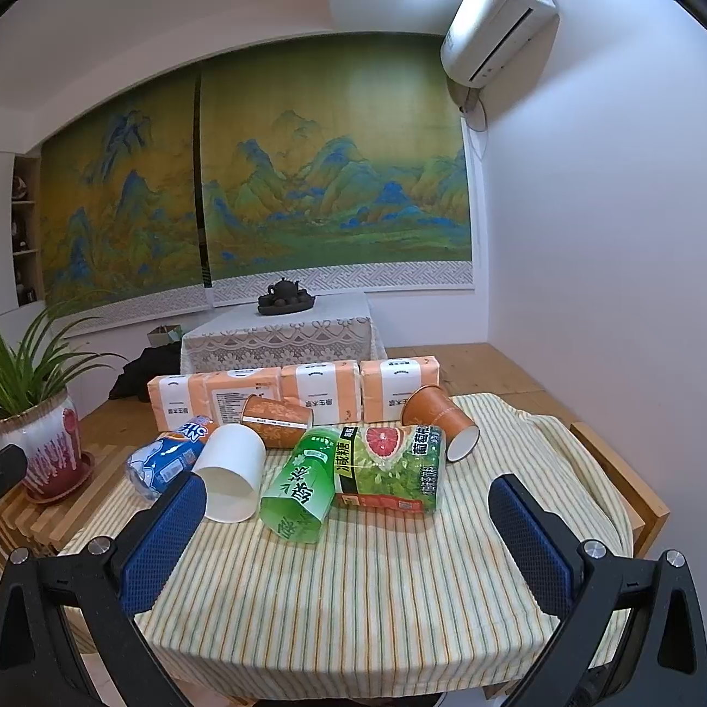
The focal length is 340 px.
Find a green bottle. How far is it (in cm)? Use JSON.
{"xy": [294, 507], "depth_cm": 26.5}
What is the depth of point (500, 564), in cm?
23.2
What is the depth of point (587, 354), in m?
0.924
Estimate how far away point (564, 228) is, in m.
0.929
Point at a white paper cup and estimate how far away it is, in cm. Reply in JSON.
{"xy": [230, 462], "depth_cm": 29.7}
